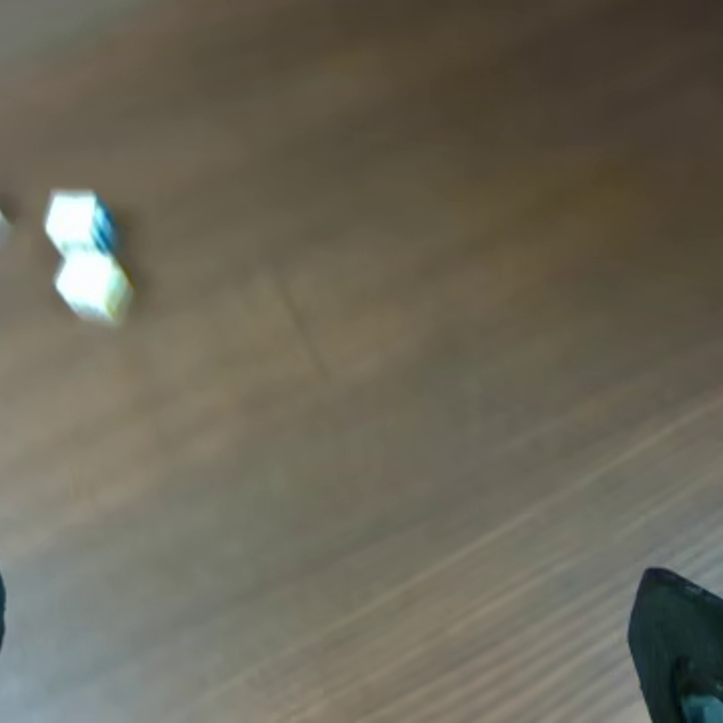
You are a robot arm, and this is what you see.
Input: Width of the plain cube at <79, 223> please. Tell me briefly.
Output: The plain cube at <79, 223> is approximately 41 mm in width.
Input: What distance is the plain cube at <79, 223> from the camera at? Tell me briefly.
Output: The plain cube at <79, 223> is at a depth of 433 mm.
